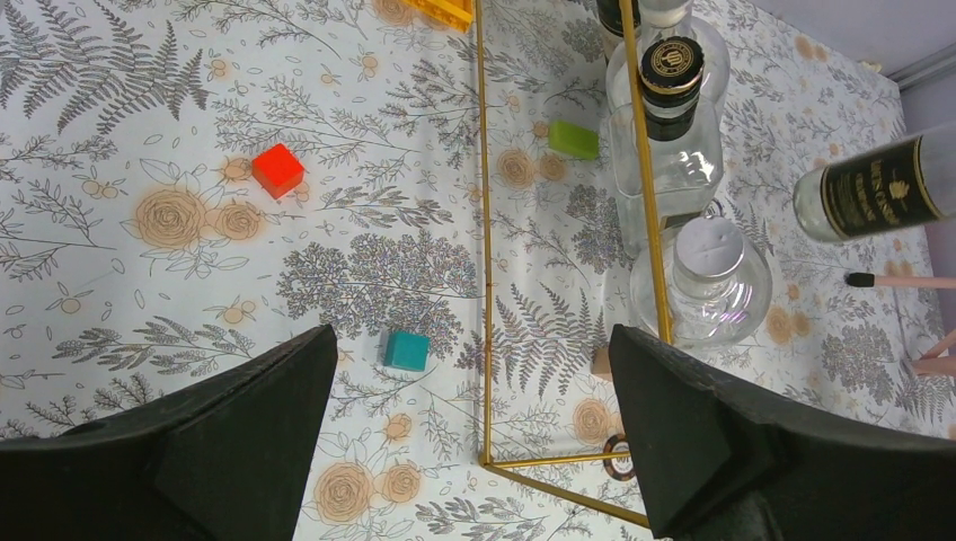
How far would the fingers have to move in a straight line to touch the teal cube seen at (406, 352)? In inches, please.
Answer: 8.1 in.
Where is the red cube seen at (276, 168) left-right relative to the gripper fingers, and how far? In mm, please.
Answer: Left 140 mm.
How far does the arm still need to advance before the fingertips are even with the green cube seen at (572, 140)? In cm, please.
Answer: 32.6 cm.
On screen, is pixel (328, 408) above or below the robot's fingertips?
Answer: Below.
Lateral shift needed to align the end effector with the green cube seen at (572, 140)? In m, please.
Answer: Right 0.092 m.
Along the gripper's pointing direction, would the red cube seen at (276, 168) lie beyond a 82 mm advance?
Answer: Yes.
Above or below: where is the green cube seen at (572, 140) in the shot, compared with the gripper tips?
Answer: Above.
